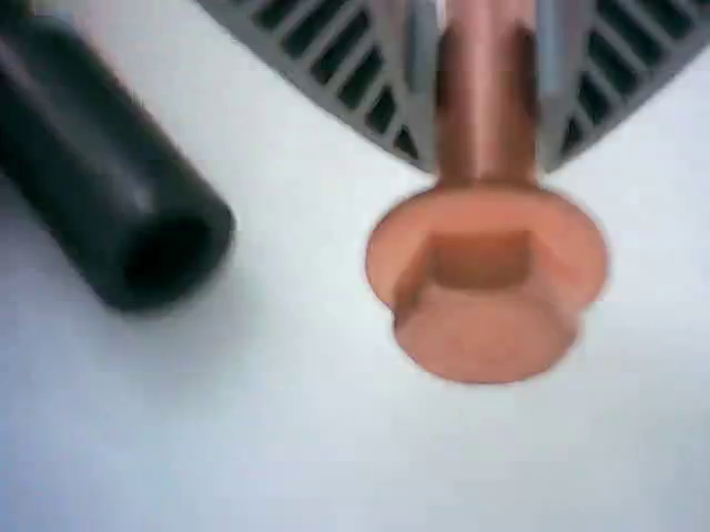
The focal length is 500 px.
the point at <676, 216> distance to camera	0.154 metres
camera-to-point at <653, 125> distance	0.141 metres
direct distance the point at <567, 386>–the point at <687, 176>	0.084 metres
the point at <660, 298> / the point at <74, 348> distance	0.210 metres
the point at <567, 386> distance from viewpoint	0.188 metres
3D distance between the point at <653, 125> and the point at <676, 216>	0.031 metres
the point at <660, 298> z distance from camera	0.168 metres
